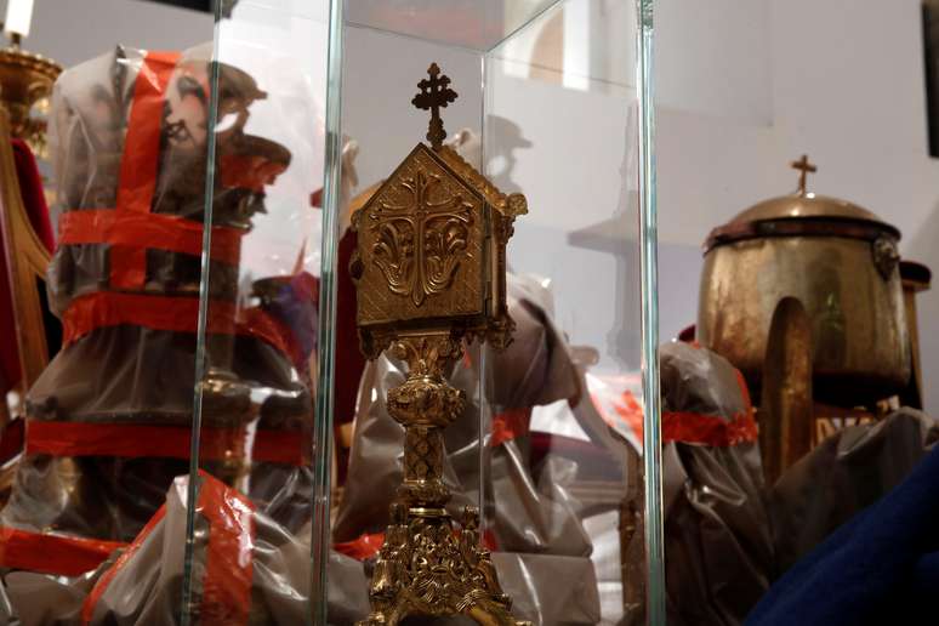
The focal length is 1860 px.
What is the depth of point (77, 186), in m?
2.35
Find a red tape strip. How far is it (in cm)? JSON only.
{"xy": [159, 442], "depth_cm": 225.1}
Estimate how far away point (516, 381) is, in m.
1.86
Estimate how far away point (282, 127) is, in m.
2.12
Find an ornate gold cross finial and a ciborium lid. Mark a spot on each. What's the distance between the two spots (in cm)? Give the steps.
Ornate gold cross finial: pixel (434, 102), depth ≈ 159.8 cm
Ciborium lid: pixel (802, 217), depth ≈ 288.8 cm
Gap in the image plane ≈ 54.6 cm
Depth gap = 288.8 - 159.8 = 129.0 cm
Total distance = sqrt(gap in the image plane^2 + depth gap^2) = sqrt(54.6^2 + 129.0^2) = 140.1 cm
